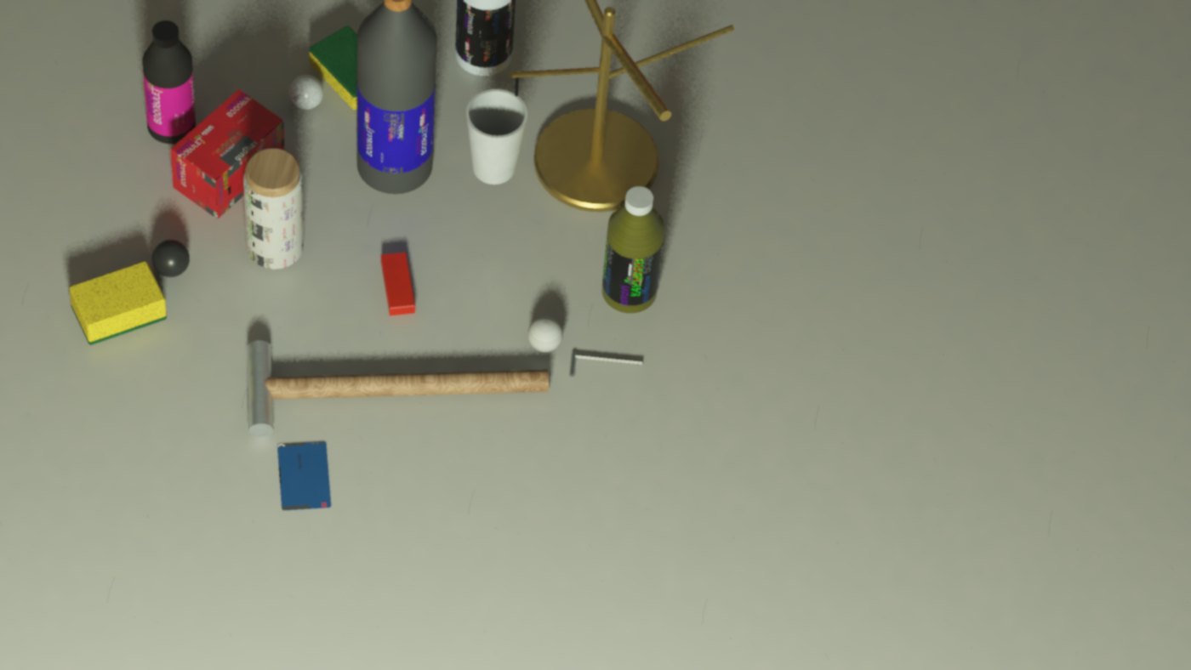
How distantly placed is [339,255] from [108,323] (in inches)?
11.06

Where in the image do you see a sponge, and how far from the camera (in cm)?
[117,303], 411.7 cm

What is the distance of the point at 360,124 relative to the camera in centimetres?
420.2

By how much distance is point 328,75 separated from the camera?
4.339 metres

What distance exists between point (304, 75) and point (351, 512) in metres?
0.579

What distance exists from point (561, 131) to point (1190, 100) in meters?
0.753

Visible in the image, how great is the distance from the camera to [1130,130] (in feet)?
14.376

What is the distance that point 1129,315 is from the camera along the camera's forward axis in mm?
4230

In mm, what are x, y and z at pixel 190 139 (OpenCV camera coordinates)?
(-459, -222, 4205)

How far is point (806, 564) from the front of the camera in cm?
401.9

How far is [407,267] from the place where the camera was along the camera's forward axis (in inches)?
165.10

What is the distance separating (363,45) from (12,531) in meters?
0.655

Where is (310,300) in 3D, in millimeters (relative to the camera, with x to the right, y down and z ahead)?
(-321, -39, 4179)

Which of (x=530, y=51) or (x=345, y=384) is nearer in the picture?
(x=345, y=384)

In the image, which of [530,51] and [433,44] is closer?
[433,44]

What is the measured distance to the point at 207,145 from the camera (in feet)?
13.781

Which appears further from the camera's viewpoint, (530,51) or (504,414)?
(530,51)

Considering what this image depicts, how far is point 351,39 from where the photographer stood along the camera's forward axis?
4.357m

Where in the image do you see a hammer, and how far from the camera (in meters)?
[369, 385], 4.091 meters
